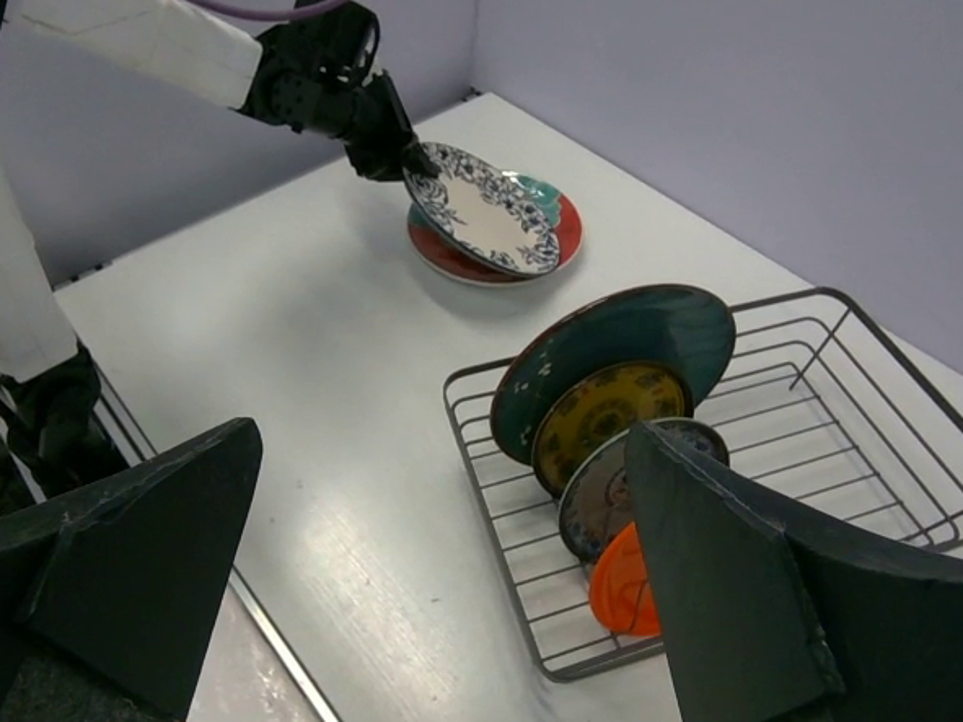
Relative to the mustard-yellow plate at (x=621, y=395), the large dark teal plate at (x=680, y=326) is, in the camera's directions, 4 centimeters to the right, 5 centimeters up and 3 centimeters back.
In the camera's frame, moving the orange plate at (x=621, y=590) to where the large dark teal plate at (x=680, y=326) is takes 5 centimeters to the right, 19 centimeters up and 2 centimeters forward.
